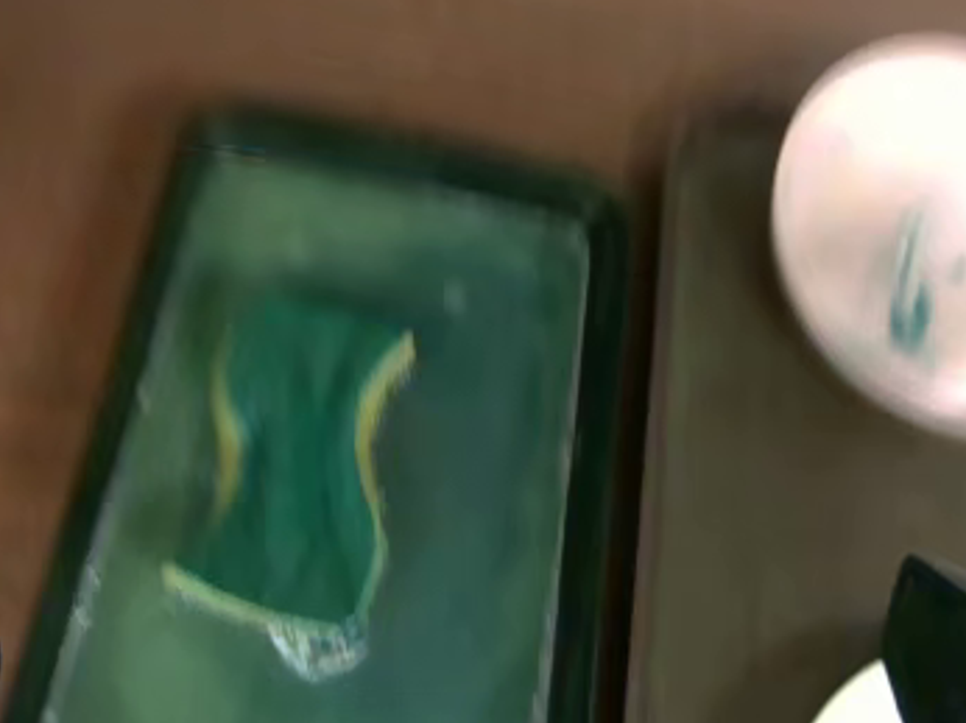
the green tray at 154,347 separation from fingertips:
11.5 inches
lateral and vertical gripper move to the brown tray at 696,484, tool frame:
right 4.2 inches; down 6.7 inches
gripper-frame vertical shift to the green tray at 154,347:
down 4.3 inches
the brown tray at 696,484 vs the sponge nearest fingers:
the sponge
